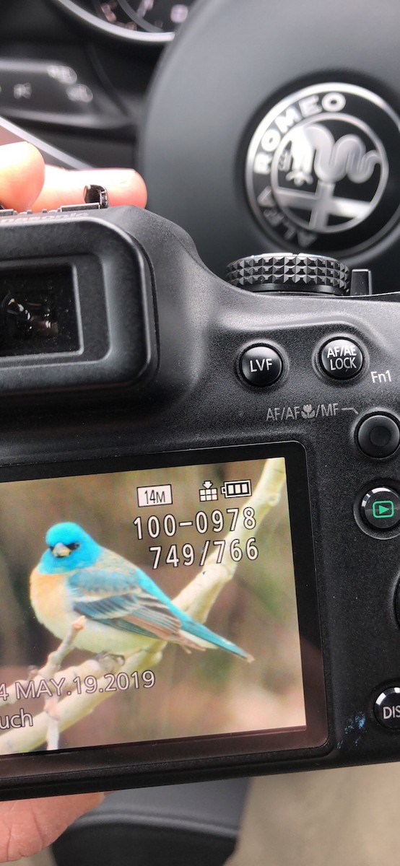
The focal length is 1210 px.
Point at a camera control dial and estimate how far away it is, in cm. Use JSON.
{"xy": [289, 273], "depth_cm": 21.6}
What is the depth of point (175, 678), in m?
0.208
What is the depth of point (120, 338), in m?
0.192
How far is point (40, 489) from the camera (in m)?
0.205
